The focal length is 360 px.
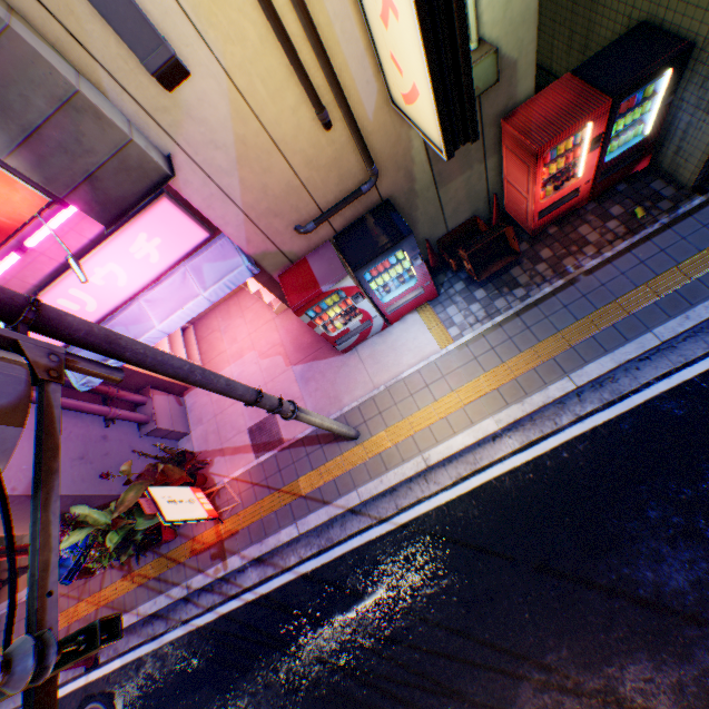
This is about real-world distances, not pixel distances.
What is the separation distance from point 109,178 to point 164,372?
7.46ft

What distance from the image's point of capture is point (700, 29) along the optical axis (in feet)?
15.2

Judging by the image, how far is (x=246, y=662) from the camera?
6.49 m

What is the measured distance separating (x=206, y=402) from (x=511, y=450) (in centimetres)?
686

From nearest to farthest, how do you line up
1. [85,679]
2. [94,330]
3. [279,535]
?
1. [94,330]
2. [279,535]
3. [85,679]

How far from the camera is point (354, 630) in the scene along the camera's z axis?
5978 millimetres

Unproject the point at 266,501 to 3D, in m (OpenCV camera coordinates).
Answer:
(-1.78, 2.97, 7.19)

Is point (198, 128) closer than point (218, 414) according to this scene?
Yes

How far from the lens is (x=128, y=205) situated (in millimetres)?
4006

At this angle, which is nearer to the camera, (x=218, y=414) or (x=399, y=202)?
(x=399, y=202)

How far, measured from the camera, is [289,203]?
17.4 feet

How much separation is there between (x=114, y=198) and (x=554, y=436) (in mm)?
6896

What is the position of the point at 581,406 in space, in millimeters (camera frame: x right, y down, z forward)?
(3690, 854, 5781)

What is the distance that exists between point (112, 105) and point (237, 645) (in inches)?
335

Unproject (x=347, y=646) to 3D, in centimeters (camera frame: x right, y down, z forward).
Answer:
(-11, 488, 594)

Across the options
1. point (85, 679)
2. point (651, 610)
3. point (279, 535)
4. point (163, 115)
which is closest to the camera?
point (163, 115)

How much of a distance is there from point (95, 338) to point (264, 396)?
6.50 feet

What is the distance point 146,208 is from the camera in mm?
4970

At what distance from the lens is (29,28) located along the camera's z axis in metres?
2.91

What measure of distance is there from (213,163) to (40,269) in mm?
3125

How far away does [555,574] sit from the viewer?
520 centimetres

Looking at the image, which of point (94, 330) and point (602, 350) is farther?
point (602, 350)

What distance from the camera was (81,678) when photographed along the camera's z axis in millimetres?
7720
